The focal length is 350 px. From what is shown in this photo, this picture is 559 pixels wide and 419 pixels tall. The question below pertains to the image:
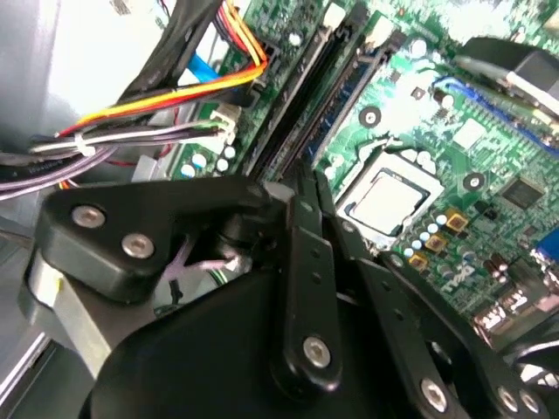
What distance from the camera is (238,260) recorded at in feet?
0.400

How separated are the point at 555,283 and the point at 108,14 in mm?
309

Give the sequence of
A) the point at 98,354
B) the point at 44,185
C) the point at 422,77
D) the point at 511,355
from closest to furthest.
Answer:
the point at 98,354 → the point at 44,185 → the point at 422,77 → the point at 511,355

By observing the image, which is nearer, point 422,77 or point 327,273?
point 327,273

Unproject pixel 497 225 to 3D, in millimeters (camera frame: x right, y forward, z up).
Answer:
(139, 217, -12)

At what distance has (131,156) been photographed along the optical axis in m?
0.217

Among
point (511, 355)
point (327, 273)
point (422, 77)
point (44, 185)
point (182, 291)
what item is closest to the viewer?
point (327, 273)

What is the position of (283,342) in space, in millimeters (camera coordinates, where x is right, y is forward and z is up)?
(1, 66, -26)

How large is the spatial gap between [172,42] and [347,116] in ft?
0.329

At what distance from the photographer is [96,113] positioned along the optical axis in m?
0.136

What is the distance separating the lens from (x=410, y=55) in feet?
0.550

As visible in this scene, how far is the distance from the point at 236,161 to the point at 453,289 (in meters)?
0.179

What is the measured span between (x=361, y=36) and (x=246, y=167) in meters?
0.084

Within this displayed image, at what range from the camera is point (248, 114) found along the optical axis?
187 mm

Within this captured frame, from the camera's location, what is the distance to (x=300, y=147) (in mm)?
192

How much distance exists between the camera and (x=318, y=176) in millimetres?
163

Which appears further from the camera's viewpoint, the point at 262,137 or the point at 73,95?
the point at 73,95

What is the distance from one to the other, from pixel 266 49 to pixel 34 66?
0.472ft

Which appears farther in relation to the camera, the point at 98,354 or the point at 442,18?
the point at 442,18

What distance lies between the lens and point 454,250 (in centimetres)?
22.9

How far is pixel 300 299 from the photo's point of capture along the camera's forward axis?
0.077 metres

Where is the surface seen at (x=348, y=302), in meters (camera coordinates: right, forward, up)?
(0.019, 0.096, -0.027)

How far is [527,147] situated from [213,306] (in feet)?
0.651
